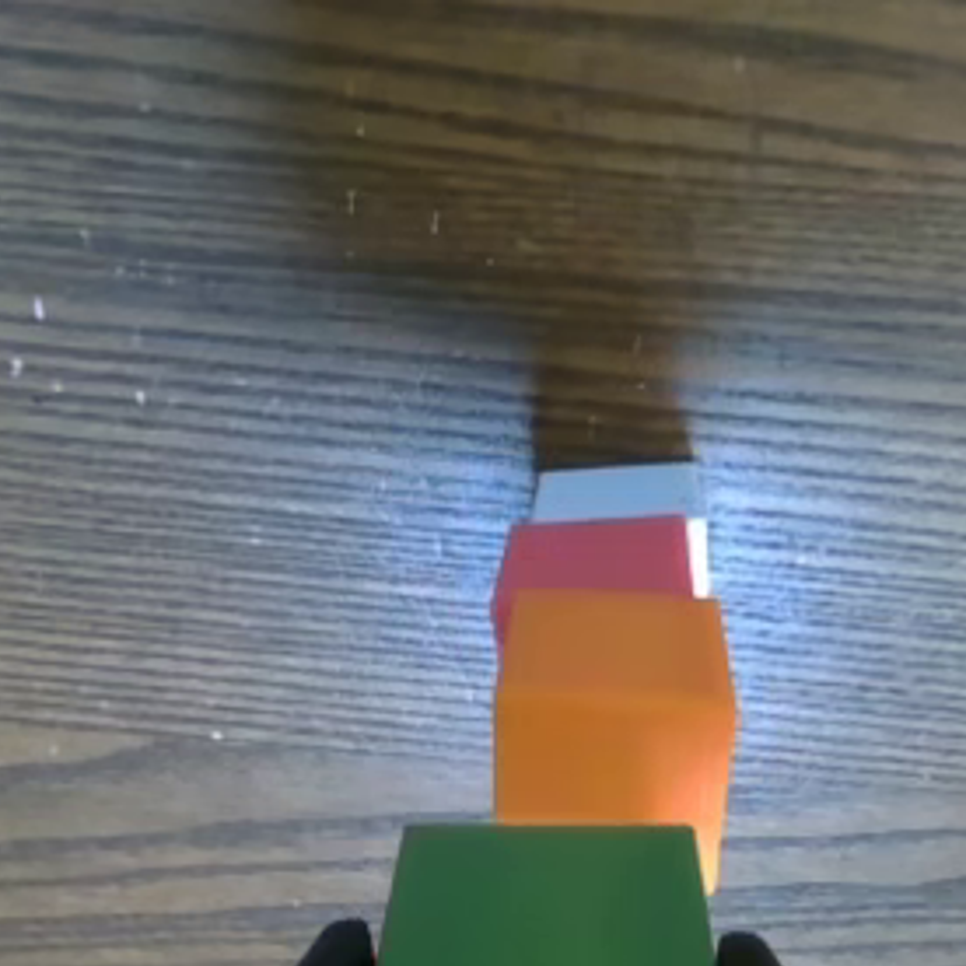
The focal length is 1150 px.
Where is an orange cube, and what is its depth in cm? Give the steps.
Position in the image: (617, 705)
Opposite edges: (496, 718), (732, 748)
Span in pixels = sqrt((732 - 496)^2 + (748 - 718)^2) = 238 px
Real span: about 2.6 cm
Depth = focal length * real span / span in pixels = 1150 * 2.6 / 238 = 12.6 cm
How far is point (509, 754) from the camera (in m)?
0.127
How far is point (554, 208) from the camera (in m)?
0.174
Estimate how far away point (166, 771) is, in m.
0.223
